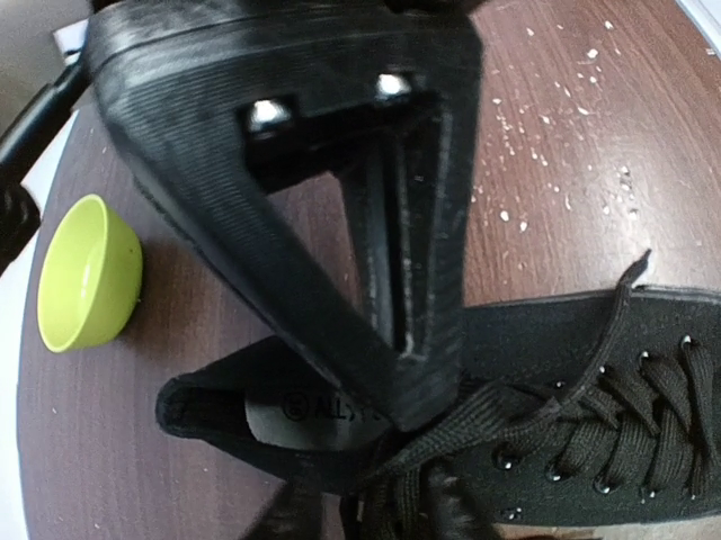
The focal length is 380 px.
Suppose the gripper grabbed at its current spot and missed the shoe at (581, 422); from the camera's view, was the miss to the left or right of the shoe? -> Left.
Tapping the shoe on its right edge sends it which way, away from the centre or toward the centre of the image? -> Toward the centre.
